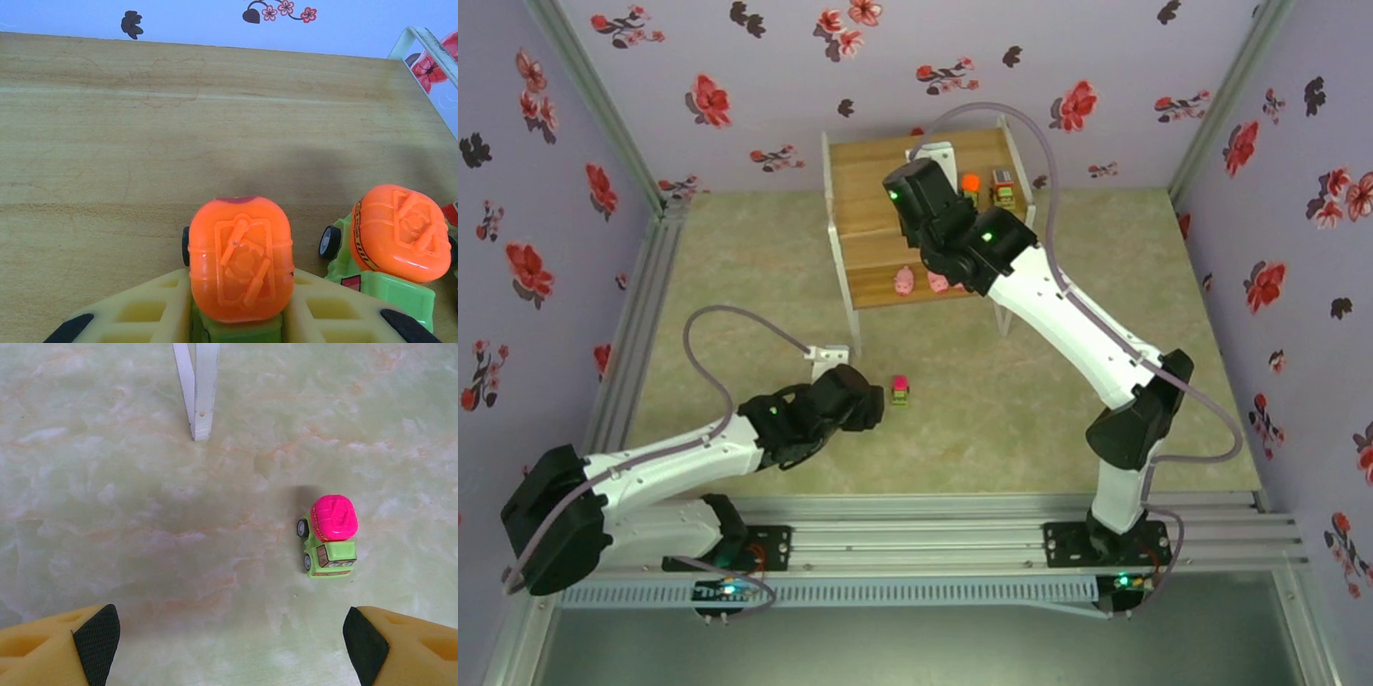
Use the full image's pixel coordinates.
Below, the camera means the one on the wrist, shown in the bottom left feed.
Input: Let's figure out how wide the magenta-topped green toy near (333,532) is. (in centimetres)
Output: 3.5 cm
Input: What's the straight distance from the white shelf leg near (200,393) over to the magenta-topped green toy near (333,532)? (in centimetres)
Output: 11.2 cm
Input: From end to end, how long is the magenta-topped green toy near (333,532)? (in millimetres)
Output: 53 mm
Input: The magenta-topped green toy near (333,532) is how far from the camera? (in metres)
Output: 0.168 m
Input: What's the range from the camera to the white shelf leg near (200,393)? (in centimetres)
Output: 15.6 cm
